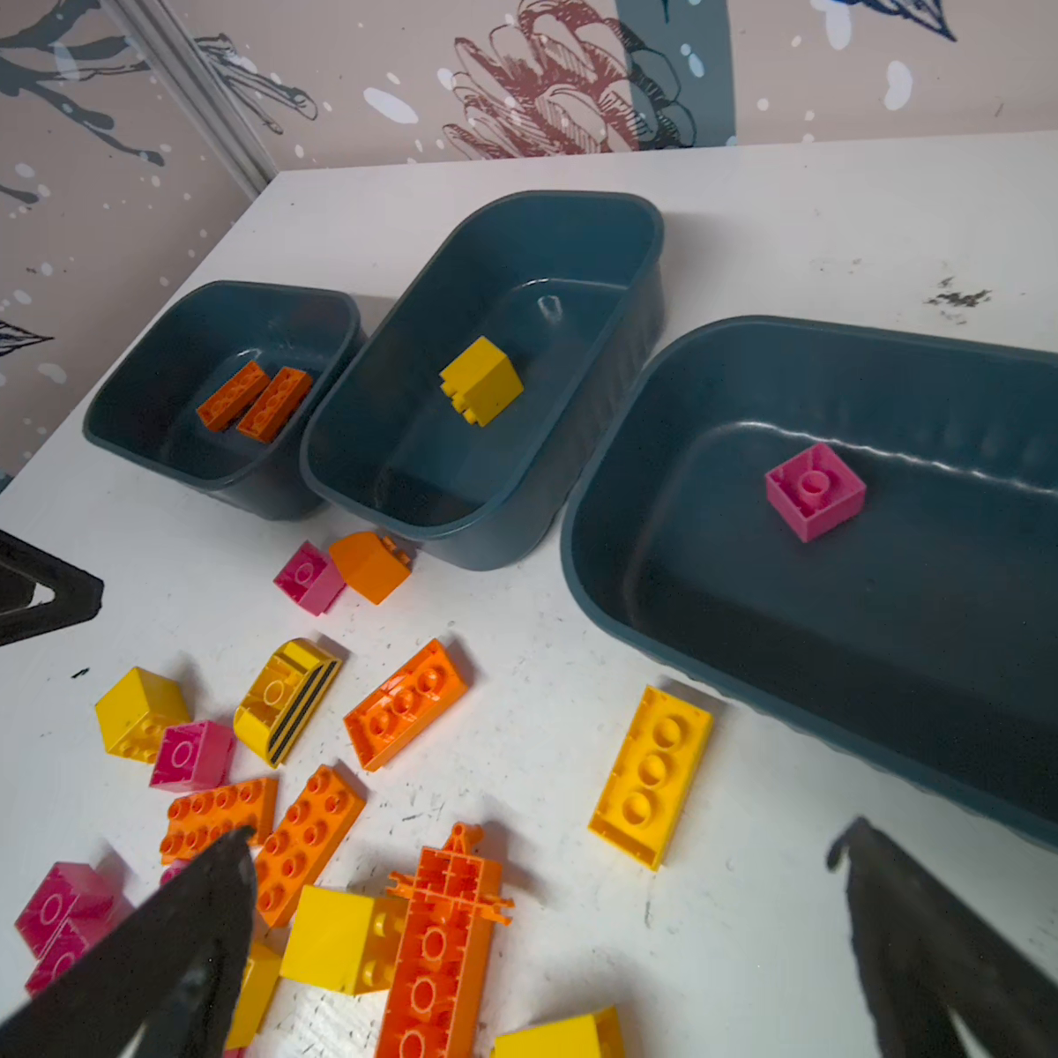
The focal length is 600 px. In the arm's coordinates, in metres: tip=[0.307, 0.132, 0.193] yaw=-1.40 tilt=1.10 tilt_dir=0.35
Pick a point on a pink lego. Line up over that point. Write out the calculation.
Pink lego: at (815, 490)
Where the gripper would land: (700, 915)
Offset right in the image ≈ 0.081 m
Offset up in the image ≈ 0.160 m
Image right, in the arm's axes = (cos(yaw), sin(yaw)) = (cos(-1.40), sin(-1.40)) = (0.170, -0.985)
Image up, in the arm's axes = (-sin(yaw), cos(yaw)) = (0.985, 0.170)
Move = offset right × image right + offset up × image up = 0.081 × (0.170, -0.985) + 0.160 × (0.985, 0.170) = (0.171, -0.053) m
Goal = tip + move = (0.307, 0.132) + (0.171, -0.053) = (0.478, 0.079) m
Distance to move = √(0.171² + (-0.053)²) = 0.179 m
Lined up before moving (within 0.02 m)? 0.179 ≥ 0.02, so no
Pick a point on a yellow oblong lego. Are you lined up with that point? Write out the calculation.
Yellow oblong lego: at (645, 791)
Where the gripper would land: (700, 915)
Offset right in the image ≈ -0.015 m
Offset up in the image ≈ 0.042 m
Image right, in the arm's axes = (cos(yaw), sin(yaw)) = (cos(-1.40), sin(-1.40)) = (0.170, -0.985)
Image up, in the arm's axes = (-sin(yaw), cos(yaw)) = (0.985, 0.170)
Move = offset right × image right + offset up × image up = -0.015 × (0.170, -0.985) + 0.042 × (0.985, 0.170) = (0.039, 0.022) m
Goal = tip + move = (0.307, 0.132) + (0.039, 0.022) = (0.346, 0.154) m
Distance to move = √(0.039² + 0.022²) = 0.045 m
Lined up (within 0.02 m)? 0.045 ≥ 0.02, so no
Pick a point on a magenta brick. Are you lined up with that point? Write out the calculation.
Magenta brick: at (75, 894)
Where the gripper would land: (700, 915)
Offset right in the image ≈ -0.324 m
Offset up in the image ≈ 0.014 m
Image right, in the arm's axes = (cos(yaw), sin(yaw)) = (cos(-1.40), sin(-1.40)) = (0.170, -0.985)
Image up, in the arm's axes = (-sin(yaw), cos(yaw)) = (0.985, 0.170)
Move = offset right × image right + offset up × image up = -0.324 × (0.170, -0.985) + 0.014 × (0.985, 0.170) = (-0.041, 0.322) m
Goal = tip + move = (0.307, 0.132) + (-0.041, 0.322) = (0.266, 0.454) m
Distance to move = √((-0.041)² + 0.322²) = 0.325 m
Lined up (within 0.02 m)? 0.325 ≥ 0.02, so no
